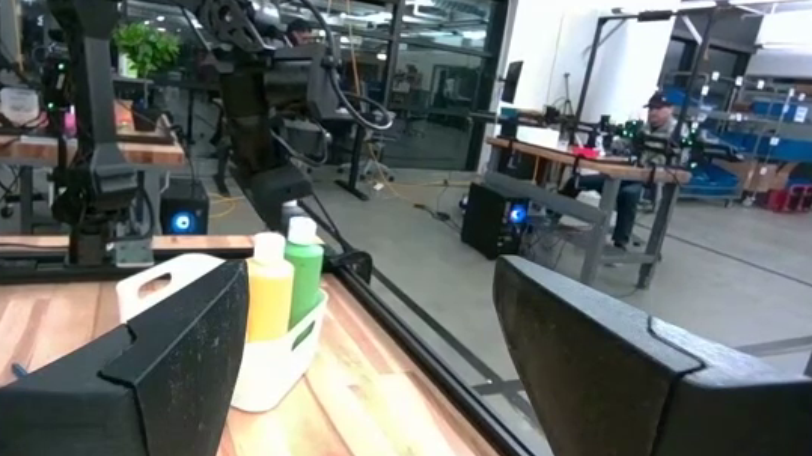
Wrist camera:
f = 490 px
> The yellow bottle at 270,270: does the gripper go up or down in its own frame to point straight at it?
Go down.
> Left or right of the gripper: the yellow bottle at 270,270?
For the yellow bottle at 270,270, it's left.
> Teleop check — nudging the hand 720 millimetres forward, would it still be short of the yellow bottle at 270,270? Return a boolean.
false
